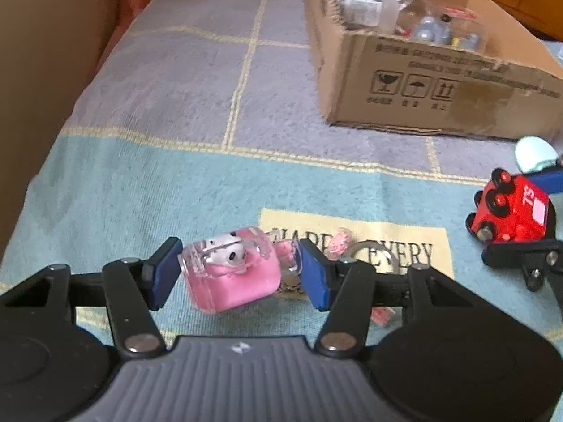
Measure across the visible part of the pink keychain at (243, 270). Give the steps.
Physical size ≈ 3.0 cm
Opposite edges: (230, 232), (253, 300)
Size in the image = √((253 − 230)² + (300 − 232)²) = 72 px
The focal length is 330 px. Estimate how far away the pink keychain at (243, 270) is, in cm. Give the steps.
Depth = focal length × physical size / size in the image = 330 × 3.0 / 72 = 13.8 cm
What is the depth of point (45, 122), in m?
0.487
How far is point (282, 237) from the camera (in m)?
0.182
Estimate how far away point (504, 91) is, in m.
0.192
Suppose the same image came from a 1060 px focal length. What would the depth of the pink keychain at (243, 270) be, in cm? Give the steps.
Depth = focal length × physical size / size in the image = 1060 × 3.0 / 72 = 44.2 cm
